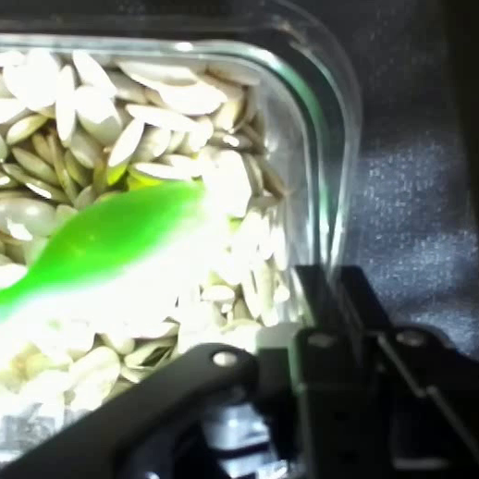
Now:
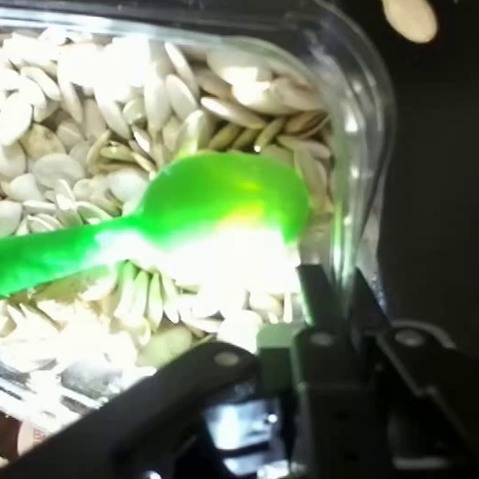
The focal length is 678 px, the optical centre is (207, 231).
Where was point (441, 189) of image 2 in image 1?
out of view
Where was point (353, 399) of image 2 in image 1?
on the gripper
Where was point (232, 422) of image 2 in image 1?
moved
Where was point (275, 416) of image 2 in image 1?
moved
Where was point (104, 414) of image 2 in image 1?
on the gripper
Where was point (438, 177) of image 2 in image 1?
out of view
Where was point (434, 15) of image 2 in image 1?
out of view
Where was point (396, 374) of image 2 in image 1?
on the gripper
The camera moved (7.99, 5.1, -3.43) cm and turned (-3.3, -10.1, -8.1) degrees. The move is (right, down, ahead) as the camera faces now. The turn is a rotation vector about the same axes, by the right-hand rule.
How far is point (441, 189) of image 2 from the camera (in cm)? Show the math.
Match in image 1: out of view, so can't triangulate
Depth ≈ 25.7 cm
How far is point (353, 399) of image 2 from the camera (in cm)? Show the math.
Match in image 1: it moves with the camera, so can't triangulate
Depth ≈ 10.1 cm
